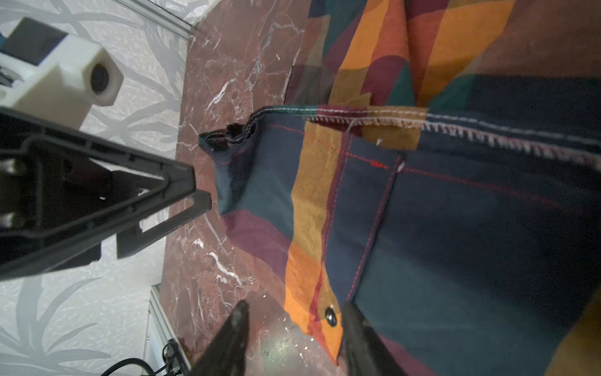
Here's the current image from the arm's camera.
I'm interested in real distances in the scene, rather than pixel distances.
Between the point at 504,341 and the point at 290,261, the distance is 13.9 centimeters.
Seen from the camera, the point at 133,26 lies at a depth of 54.0 centimeters.
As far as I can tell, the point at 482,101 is 12.5 centimeters from the camera.
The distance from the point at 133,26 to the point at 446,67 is 71.7 centimeters.
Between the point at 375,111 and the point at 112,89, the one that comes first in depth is the point at 375,111.
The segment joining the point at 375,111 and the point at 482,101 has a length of 6.1 centimeters.
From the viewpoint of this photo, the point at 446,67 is 14.6 centimeters away.
